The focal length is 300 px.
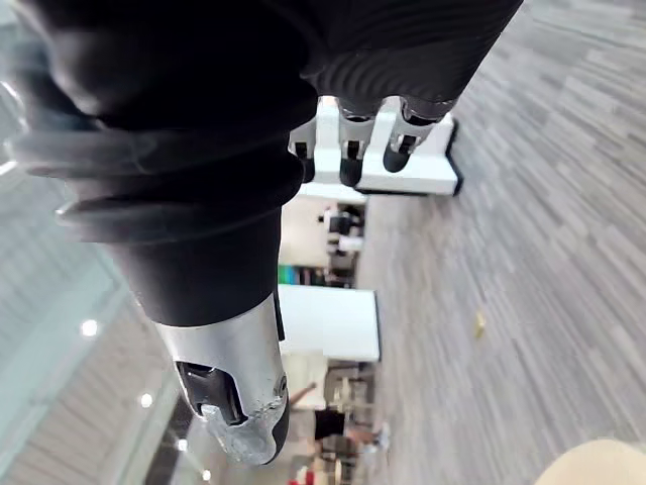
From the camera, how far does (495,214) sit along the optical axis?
131.2 centimetres

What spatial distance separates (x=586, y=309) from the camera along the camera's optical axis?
85.3 cm

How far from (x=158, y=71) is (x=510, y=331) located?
1.417 m

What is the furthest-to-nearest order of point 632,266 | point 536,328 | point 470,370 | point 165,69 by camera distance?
point 470,370, point 536,328, point 632,266, point 165,69

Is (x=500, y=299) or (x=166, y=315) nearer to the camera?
(x=166, y=315)

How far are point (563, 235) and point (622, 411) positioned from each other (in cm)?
49.4

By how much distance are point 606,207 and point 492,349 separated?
0.723 metres

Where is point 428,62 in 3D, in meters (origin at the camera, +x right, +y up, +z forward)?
(0.027, 0.046, 0.072)

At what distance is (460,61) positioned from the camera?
0.076 m

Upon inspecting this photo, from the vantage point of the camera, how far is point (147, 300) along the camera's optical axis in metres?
0.070

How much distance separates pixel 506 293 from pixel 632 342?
1.611 ft

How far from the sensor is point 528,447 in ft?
3.444

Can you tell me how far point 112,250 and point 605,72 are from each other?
3.974ft

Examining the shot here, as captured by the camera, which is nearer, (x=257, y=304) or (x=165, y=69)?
(x=165, y=69)

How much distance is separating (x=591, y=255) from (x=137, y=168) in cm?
112.9

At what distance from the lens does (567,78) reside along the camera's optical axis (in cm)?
93.2

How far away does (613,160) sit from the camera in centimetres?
78.8

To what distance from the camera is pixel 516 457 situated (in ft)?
3.634

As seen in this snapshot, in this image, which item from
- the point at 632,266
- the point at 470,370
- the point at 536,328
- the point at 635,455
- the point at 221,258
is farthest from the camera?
the point at 470,370

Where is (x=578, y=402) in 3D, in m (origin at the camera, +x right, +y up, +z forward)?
(0.754, -0.428, 0.861)

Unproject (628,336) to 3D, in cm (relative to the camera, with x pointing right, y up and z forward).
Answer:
(77.0, -20.6, 73.5)

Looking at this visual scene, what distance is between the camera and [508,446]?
116.3cm

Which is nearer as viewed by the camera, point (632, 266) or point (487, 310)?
point (632, 266)
